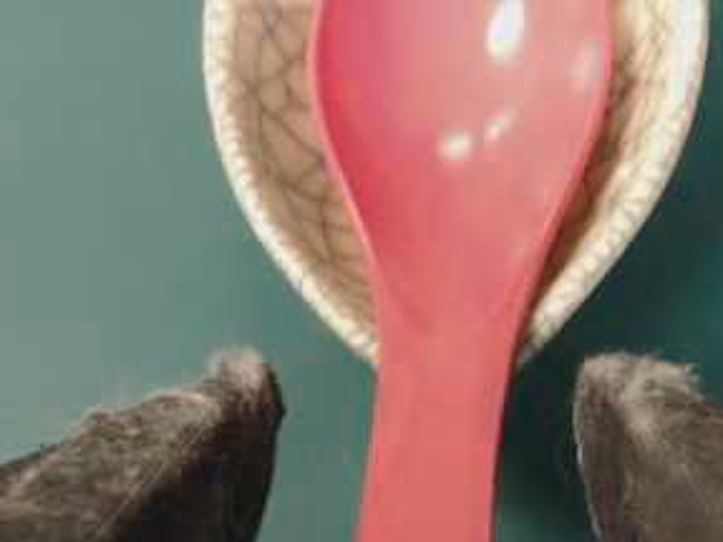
How far back from the lens is pixel x=323, y=288?
0.187 metres.
Give the depth of pixel x=333, y=394 relative to the camera.
0.213 metres.
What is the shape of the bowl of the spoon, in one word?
Oval
Roughly how far is the spoon at x=459, y=97 from pixel x=333, y=394 in the actual scene?
0.042 metres.
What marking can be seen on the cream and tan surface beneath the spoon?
It has a network of dark, crackle-like lines.
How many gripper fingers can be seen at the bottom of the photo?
Two gripper fingers can be seen.
Give me the depth of the spoon at x=459, y=97.
0.210 metres.
